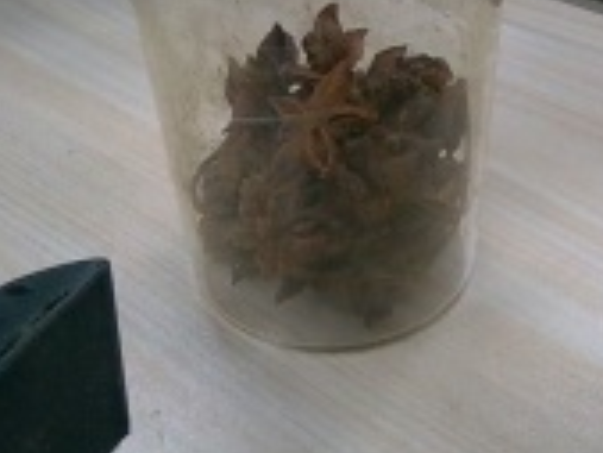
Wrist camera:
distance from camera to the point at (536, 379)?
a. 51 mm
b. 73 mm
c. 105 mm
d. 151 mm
d
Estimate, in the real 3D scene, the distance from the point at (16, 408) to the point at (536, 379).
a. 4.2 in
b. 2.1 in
a
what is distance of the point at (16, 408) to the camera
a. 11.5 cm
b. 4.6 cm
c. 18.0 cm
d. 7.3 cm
d
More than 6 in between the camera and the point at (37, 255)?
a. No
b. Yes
b
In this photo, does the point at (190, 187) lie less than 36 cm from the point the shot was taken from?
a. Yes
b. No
a
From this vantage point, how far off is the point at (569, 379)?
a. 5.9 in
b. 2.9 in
a
